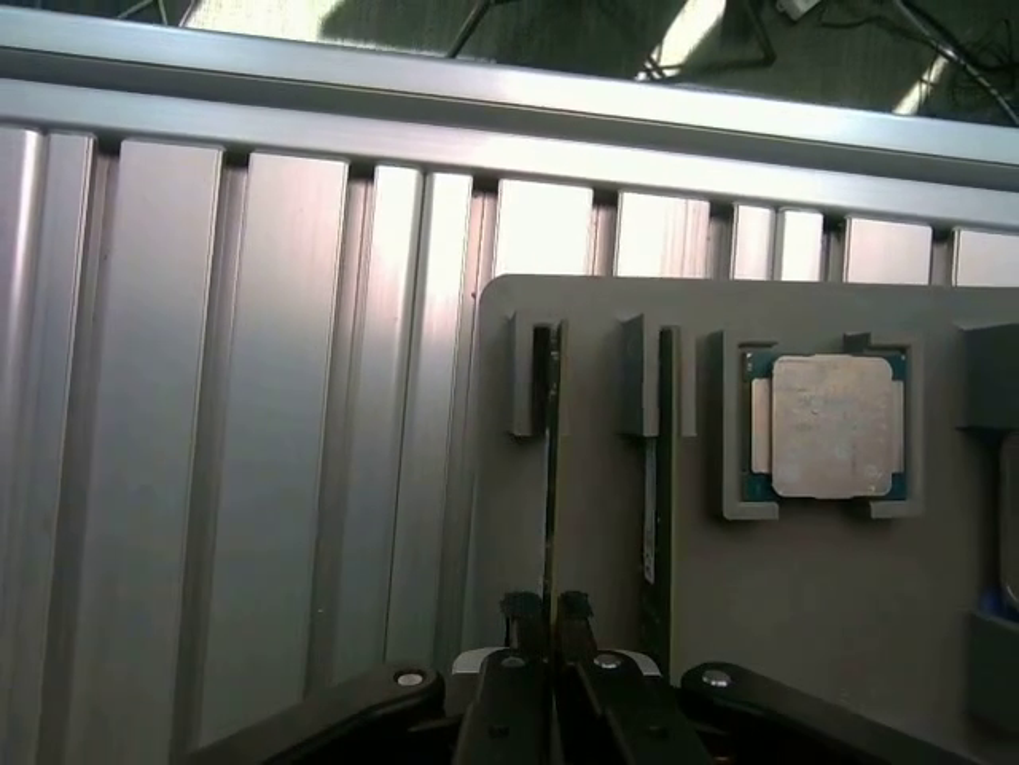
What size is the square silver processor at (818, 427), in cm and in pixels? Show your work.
True span ≈ 4.8 cm
Edges: (753, 427), (903, 427)
Span in the image = 903 − 753 = 150 px
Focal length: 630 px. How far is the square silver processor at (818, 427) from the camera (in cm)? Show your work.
Distance = focal length × true span ÷ span in the image = 630 × 4.8 ÷ 150 = 20.2 cm
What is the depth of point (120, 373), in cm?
19.4
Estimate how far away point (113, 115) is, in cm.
19.6
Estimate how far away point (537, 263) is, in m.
0.205
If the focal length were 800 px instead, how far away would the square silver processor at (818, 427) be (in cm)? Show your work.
Distance = focal length × true span ÷ span in the image = 800 × 4.8 ÷ 150 = 25.6 cm
